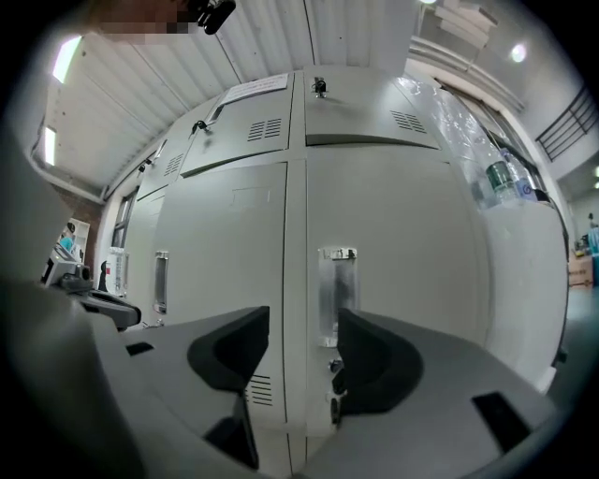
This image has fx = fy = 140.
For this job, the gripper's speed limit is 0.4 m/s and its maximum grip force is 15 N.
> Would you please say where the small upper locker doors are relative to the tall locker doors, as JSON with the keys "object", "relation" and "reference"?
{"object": "small upper locker doors", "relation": "above", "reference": "tall locker doors"}
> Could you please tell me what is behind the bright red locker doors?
The locker doors are actually a pale grey, and they are closed, so what is behind them can't be seen.
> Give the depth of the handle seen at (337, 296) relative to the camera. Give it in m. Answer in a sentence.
It's roughly 0.148 m from the lens.
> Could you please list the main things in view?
Metal lockers, gripper jaws, ceiling lights, wrapped item, green container
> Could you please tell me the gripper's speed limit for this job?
0.4 m/s
